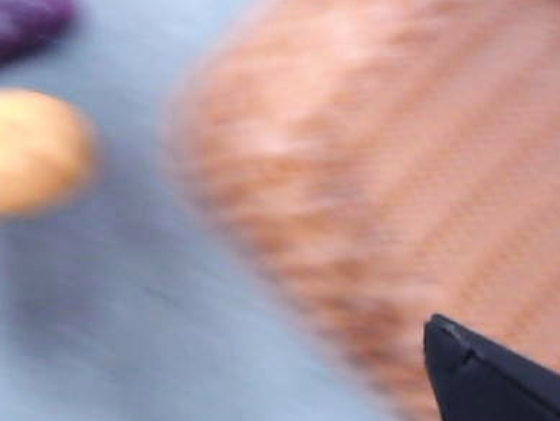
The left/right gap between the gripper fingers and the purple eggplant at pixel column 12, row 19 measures 11.4 cm to the left.
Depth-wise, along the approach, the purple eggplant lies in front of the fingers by 28.5 cm.
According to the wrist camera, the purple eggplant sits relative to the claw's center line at 4.0 cm up.
